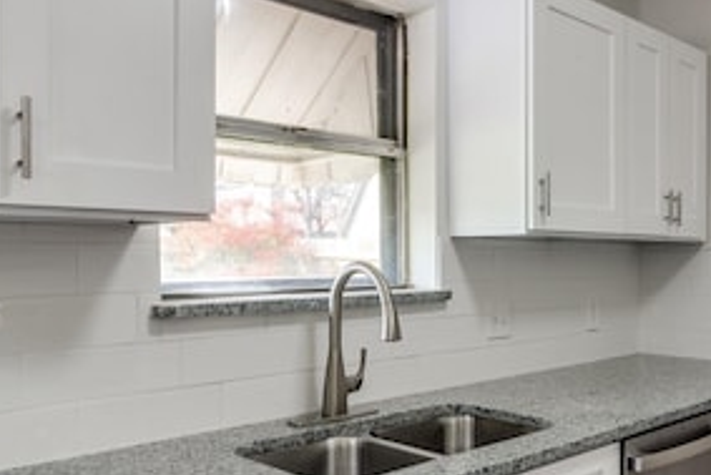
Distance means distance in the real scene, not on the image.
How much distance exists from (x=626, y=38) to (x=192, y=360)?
168 cm

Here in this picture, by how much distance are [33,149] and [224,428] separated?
830 millimetres

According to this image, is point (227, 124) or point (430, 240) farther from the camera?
point (430, 240)

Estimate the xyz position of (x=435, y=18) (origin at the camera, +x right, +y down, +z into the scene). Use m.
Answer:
(0.25, -0.66, 2.40)

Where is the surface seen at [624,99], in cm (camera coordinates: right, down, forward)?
(88, -45, 249)

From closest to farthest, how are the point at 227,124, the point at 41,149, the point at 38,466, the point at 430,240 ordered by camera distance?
the point at 41,149
the point at 38,466
the point at 227,124
the point at 430,240

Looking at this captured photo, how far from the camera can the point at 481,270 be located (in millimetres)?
2508

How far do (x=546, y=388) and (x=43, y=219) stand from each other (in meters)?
1.50

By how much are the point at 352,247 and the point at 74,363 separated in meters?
0.89

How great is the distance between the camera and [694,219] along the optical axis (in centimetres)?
283

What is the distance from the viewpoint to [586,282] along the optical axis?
288cm

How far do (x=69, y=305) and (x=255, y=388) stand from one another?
1.58 feet

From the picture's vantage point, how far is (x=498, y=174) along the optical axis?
228 cm

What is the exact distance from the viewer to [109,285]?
1.73m

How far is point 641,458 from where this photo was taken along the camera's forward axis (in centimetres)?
187

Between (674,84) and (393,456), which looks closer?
(393,456)

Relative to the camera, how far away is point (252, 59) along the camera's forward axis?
6.92 feet

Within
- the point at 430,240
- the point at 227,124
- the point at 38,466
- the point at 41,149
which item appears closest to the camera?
the point at 41,149

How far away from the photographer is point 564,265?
279cm

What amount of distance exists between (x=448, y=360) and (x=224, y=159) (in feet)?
2.93

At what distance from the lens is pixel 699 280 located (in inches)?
116

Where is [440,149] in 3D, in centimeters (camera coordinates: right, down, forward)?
(27, -27, 240)

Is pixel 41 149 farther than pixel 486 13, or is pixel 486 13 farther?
pixel 486 13
